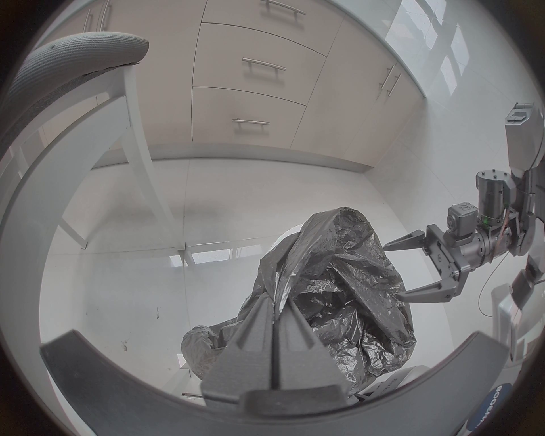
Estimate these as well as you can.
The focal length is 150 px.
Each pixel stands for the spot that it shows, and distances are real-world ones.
<question>Measure pixel (360, 117) to pixel (399, 243), straight line. Tell me briefly.</question>
<answer>Somewhere around 75.0 centimetres.</answer>
<question>Between pixel (206, 259) and pixel (295, 115), which is at greater depth? Tell me briefly.</question>
<answer>It would be pixel (295, 115).</answer>
<question>Pixel (168, 243) and pixel (399, 243): which of them is farther from the lens? Tell me briefly.</question>
<answer>Pixel (168, 243), I'd say.</answer>
<question>Now find how far pixel (295, 115) is from pixel (290, 130). Tell me briefly.</question>
<answer>Roughly 7.1 centimetres.</answer>
<question>Does pixel (360, 117) appear closer to the camera than pixel (192, 290) in this picture? Reply YES or NO.</question>
<answer>NO</answer>
